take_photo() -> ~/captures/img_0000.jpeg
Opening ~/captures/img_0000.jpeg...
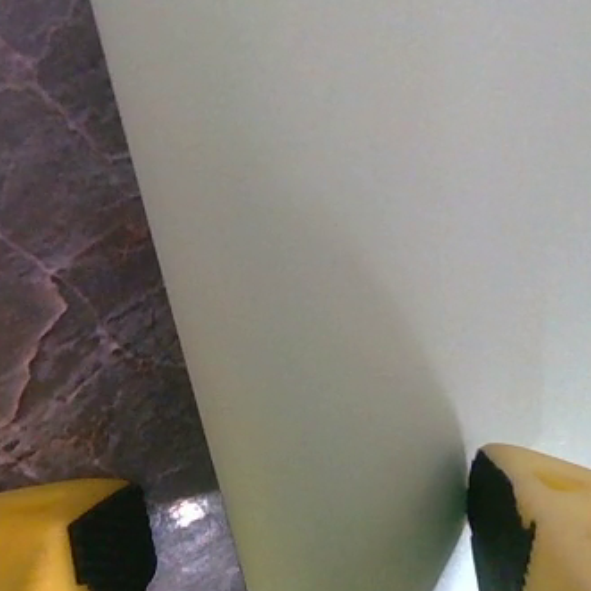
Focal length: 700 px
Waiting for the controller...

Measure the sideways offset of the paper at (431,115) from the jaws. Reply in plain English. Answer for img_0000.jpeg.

My estimate is 1.8 centimetres right.

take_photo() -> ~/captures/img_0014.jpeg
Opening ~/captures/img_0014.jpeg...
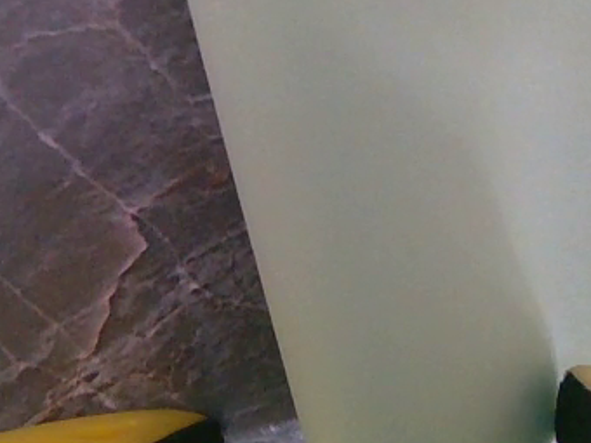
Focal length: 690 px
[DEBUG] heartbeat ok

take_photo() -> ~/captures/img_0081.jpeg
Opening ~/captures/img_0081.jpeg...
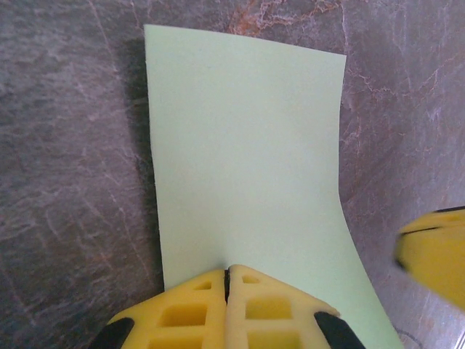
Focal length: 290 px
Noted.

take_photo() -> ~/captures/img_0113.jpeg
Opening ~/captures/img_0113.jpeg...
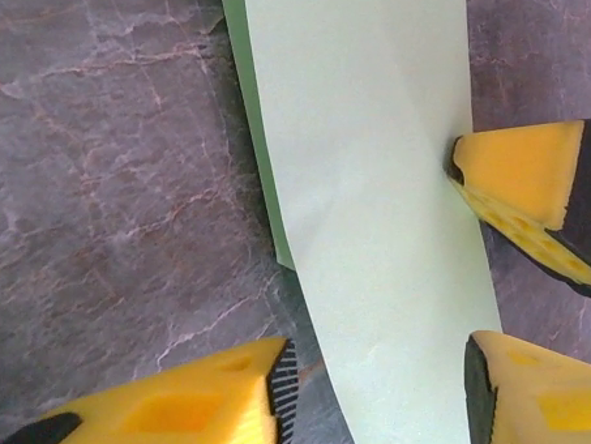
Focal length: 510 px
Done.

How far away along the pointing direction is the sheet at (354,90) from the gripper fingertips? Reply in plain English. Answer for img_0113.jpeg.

Roughly 6.4 centimetres ahead of the tips.

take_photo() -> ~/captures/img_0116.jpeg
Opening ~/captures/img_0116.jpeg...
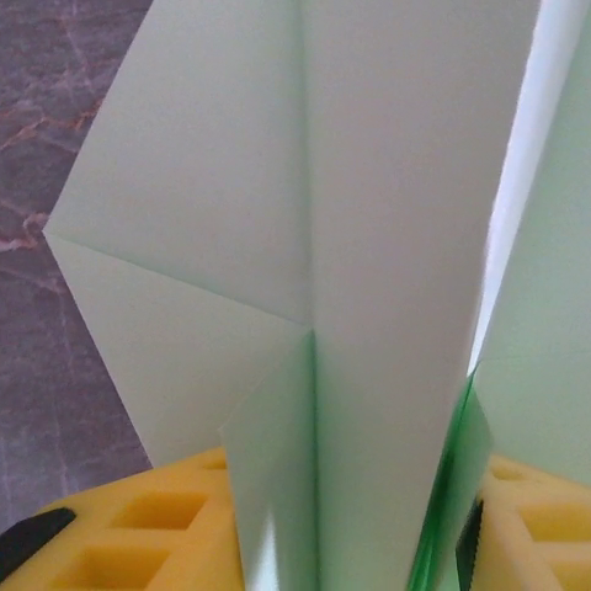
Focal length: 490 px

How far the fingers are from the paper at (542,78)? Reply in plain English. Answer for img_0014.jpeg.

roughly 4.9 centimetres

